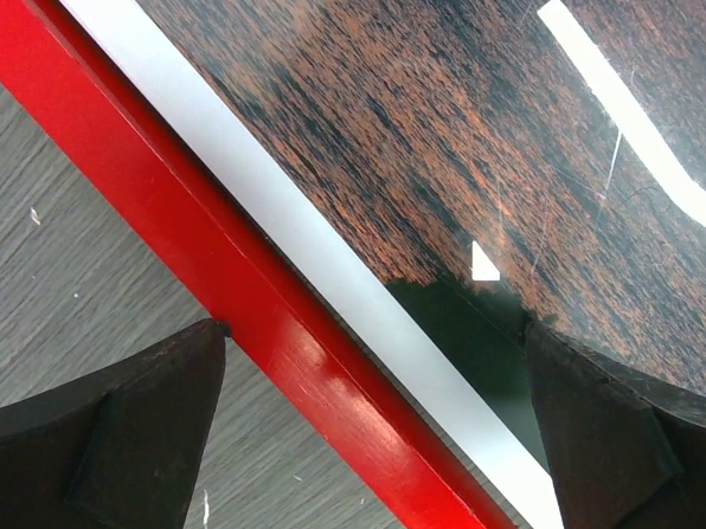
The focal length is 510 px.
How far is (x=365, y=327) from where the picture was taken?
0.159 meters

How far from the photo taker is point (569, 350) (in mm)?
113

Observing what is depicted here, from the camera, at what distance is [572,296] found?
14.8cm

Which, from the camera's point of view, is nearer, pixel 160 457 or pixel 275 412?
pixel 160 457

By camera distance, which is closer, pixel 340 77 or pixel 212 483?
pixel 340 77

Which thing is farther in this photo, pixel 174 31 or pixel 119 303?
pixel 119 303

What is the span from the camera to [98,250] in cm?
17.0

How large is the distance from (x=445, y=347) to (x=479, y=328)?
1.2 cm

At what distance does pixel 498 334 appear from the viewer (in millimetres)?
154

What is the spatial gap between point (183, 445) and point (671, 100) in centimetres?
15.0

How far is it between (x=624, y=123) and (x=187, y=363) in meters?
0.128

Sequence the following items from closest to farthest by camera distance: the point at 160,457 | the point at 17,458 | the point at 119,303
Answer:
1. the point at 17,458
2. the point at 160,457
3. the point at 119,303

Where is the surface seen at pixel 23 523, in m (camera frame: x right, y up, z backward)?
(-0.043, -0.034, -0.068)

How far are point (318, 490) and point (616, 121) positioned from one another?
0.155 m

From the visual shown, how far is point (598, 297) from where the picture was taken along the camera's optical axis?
0.147 meters

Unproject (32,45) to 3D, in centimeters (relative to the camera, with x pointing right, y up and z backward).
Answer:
(-8.2, 5.6, -13.5)

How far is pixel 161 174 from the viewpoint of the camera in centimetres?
13.8

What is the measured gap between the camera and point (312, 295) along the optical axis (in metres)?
0.158

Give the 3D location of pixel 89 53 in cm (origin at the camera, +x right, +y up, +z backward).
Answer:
(-7.1, 5.7, -14.1)

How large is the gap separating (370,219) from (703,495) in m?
0.105

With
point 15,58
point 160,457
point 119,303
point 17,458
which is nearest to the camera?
point 17,458

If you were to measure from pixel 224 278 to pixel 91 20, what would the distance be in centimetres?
8.1

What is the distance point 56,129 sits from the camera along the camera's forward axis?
5.45 inches
